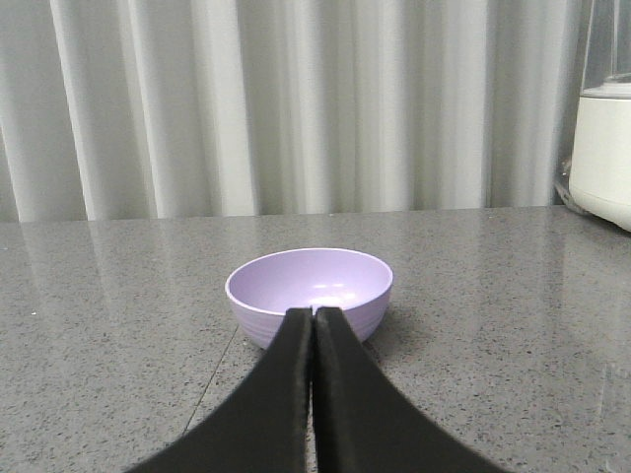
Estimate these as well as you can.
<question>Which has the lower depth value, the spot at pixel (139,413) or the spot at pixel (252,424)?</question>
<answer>Closer: the spot at pixel (252,424)</answer>
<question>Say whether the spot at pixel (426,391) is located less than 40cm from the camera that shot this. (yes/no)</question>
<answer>yes</answer>
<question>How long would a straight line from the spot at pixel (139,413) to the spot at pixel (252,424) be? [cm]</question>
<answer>Best guess: 29.8cm.</answer>
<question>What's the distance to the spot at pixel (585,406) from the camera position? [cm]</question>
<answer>Its depth is about 30.8cm.</answer>
